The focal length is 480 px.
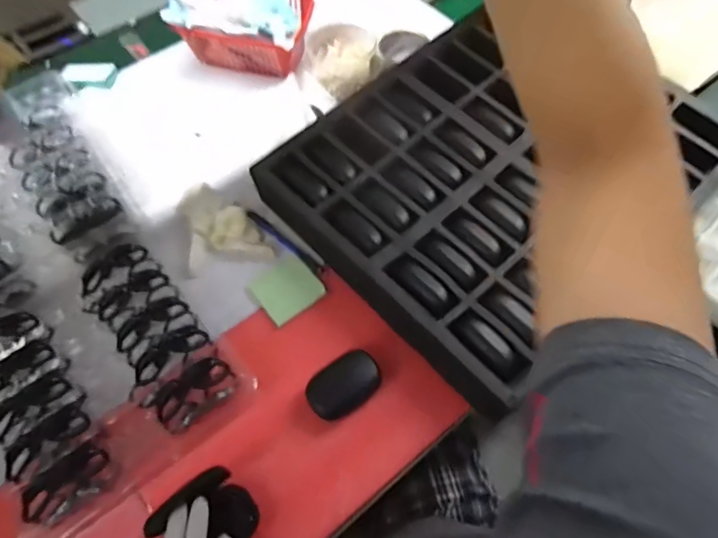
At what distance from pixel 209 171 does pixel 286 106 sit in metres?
0.176

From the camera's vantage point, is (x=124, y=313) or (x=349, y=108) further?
(x=349, y=108)

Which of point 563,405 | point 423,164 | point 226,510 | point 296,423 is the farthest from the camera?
point 423,164

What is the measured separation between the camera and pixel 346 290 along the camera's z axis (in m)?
0.618

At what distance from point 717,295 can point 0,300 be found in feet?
3.581

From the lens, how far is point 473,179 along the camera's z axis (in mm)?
614

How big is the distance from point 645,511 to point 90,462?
51.2cm

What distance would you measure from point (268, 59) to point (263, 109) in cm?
8.0

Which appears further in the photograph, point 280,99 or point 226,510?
point 280,99

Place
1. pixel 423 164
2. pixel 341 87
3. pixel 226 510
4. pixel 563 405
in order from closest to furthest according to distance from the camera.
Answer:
pixel 563 405 → pixel 226 510 → pixel 423 164 → pixel 341 87

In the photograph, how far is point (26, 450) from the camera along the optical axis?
0.501 meters

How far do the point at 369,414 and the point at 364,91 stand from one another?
45.0 cm

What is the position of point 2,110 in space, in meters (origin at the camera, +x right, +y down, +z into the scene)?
(-0.223, -0.099, 0.303)

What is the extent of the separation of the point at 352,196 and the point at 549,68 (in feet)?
1.200

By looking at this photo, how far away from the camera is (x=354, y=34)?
2.646ft

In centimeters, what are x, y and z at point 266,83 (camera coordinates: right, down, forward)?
(-16.1, -32.5, 83.5)

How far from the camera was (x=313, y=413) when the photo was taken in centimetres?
55.7

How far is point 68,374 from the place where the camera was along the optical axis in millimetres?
553

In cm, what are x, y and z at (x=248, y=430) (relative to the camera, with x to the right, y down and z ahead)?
(-12.7, 18.4, 54.9)

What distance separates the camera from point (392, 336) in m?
0.570

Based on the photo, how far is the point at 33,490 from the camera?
476mm

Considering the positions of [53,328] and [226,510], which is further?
[53,328]

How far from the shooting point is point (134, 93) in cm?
79.8
